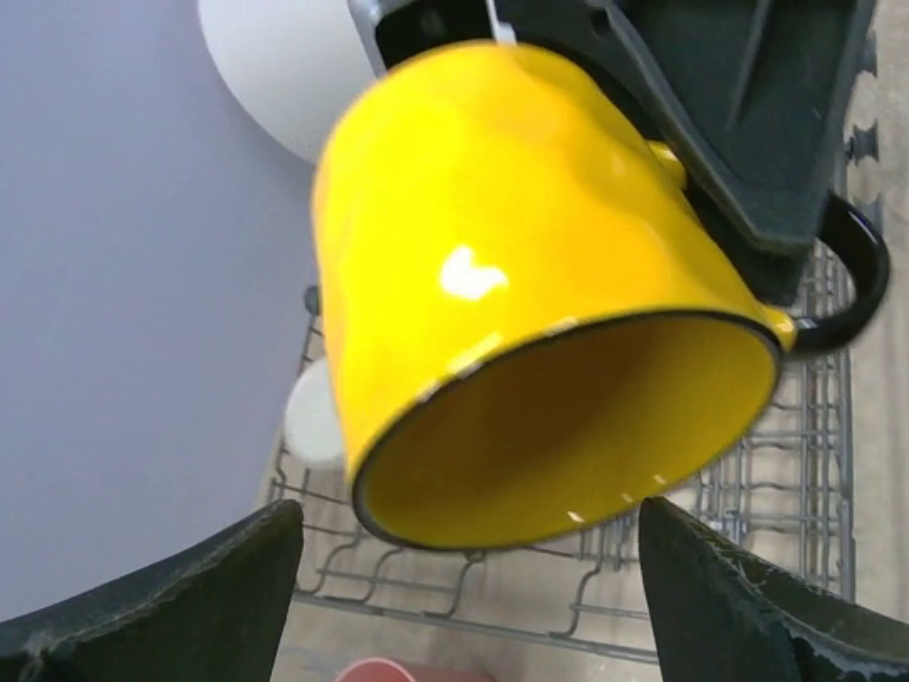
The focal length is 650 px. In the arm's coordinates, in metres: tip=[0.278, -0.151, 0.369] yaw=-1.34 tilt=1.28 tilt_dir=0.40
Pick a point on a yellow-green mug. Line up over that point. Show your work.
Yellow-green mug: pixel (505, 317)
Going straight down, the gripper lands at: (468, 517)
Gap right in the picture ≈ 0.039 m
Gap up in the picture ≈ 0.013 m
Picture right, in the arm's axes = (cos(yaw), sin(yaw)) = (cos(-1.34), sin(-1.34)) = (0.229, -0.973)
Picture up, in the arm's axes = (-sin(yaw), cos(yaw)) = (0.973, 0.229)
Move = gap right × picture right + gap up × picture up = 0.039 × (0.229, -0.973) + 0.013 × (0.973, 0.229) = (0.022, -0.035) m
New position = tip + move = (0.278, -0.151) + (0.022, -0.035) = (0.300, -0.186) m
Distance to move = √(0.022² + (-0.035)²) = 0.041 m
Lined up before moving (within 0.02 m)? 0.041 ≥ 0.02, so no
